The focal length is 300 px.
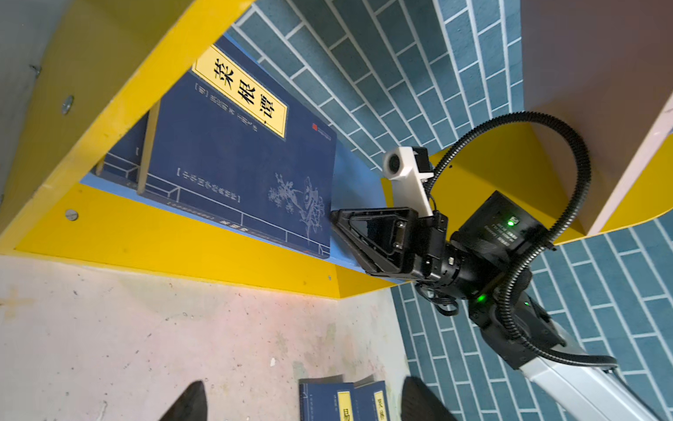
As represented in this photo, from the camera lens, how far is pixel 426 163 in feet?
1.098

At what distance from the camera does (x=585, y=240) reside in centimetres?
75.8

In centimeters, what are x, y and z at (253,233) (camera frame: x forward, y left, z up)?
(21.7, 6.4, -1.7)

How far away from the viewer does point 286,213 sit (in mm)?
248

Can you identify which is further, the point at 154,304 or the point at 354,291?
the point at 354,291

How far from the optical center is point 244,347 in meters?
0.363

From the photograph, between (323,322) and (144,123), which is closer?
(144,123)

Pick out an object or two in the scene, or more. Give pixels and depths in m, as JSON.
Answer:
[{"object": "navy book", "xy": [241, 161], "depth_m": 0.214}]

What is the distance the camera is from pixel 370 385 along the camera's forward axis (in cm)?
57.7

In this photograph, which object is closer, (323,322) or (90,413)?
(90,413)

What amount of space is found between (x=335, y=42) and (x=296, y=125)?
27.2 cm

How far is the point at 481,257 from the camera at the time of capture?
1.106 ft

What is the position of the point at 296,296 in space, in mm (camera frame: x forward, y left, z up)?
(489, 71, -136)

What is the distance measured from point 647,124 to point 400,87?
1.458ft

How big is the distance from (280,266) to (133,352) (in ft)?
0.765

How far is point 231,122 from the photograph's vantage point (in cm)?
21.2

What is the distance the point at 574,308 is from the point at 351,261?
0.670m

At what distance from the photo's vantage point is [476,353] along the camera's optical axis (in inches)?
31.77
